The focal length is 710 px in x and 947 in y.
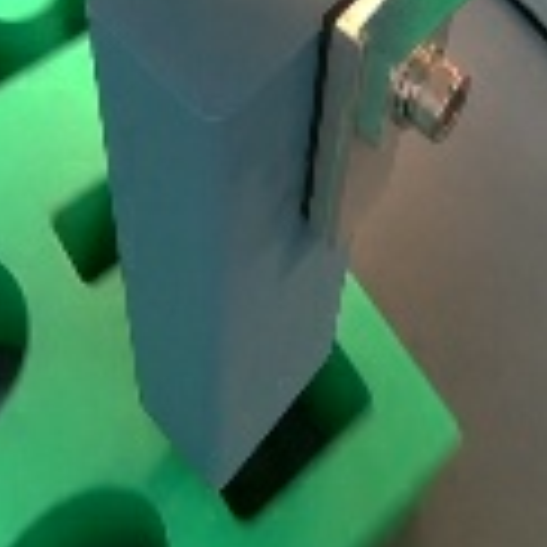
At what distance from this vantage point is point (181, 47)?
0.113 meters

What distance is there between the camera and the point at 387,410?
21.6cm

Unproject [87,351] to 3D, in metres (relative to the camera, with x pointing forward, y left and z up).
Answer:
(0.212, 0.057, -0.018)

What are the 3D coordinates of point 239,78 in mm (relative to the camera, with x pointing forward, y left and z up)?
(111, 5, 23)

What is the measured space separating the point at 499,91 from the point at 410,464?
185mm

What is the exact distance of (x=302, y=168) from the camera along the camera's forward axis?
0.444 ft

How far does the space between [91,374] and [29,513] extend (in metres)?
0.036

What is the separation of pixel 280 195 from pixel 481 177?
21.1 centimetres

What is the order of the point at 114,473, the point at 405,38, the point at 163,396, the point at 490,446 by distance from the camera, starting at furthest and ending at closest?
the point at 490,446 → the point at 114,473 → the point at 163,396 → the point at 405,38

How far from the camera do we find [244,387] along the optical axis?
6.46 inches

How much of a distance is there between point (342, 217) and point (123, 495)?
10.1 cm

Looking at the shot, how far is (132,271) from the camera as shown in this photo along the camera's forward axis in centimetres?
15.3

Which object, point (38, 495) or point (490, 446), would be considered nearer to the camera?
point (38, 495)

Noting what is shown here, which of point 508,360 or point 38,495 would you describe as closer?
point 38,495

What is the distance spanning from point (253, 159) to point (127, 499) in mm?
113

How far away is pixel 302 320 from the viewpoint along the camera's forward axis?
0.561ft

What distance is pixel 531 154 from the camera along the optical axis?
330 mm

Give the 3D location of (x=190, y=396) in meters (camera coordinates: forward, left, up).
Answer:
(0.164, 0.020, -0.022)

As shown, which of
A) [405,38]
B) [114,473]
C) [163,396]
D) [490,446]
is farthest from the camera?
[490,446]

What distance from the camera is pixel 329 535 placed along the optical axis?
0.648 ft

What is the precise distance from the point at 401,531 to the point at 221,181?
0.167 metres

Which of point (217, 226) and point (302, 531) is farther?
point (302, 531)

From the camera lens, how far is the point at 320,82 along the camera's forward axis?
124mm
